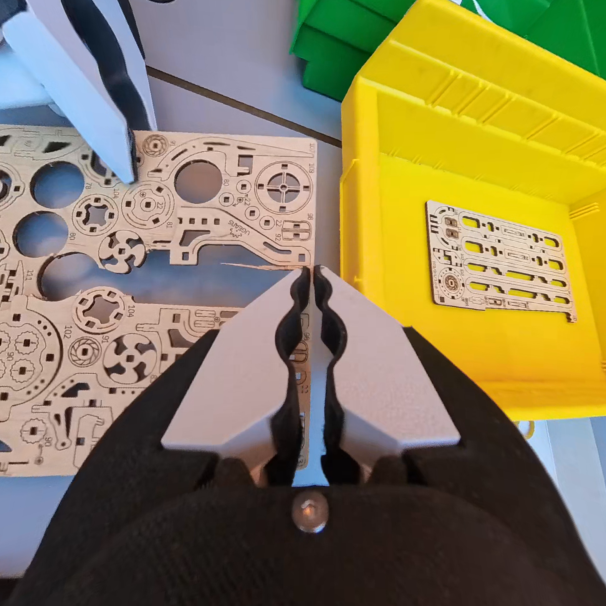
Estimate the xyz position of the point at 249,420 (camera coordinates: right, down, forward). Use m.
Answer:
(-0.011, 0.026, 0.070)

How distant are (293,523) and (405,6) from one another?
0.27m

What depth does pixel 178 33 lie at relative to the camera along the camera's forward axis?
0.23 meters

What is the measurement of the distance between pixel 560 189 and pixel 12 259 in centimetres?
42.5

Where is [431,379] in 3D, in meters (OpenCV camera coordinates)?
(0.033, 0.019, 0.077)

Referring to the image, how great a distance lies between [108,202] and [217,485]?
154 millimetres

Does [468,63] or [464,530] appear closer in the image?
[464,530]

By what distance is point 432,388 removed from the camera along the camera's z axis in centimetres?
7.5

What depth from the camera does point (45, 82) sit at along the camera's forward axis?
0.13 metres

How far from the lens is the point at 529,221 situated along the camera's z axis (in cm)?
29.2

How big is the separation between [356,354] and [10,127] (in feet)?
0.69

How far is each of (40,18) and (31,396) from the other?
0.491 feet

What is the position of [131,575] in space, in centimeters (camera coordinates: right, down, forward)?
(-2.4, 3.8, 4.6)

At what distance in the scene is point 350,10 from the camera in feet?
0.63

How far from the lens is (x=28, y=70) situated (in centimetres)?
13.7

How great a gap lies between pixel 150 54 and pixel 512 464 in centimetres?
30.1

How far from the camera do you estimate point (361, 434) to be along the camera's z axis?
2.68 inches

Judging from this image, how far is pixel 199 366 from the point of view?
8.4 cm

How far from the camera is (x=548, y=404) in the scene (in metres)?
0.12
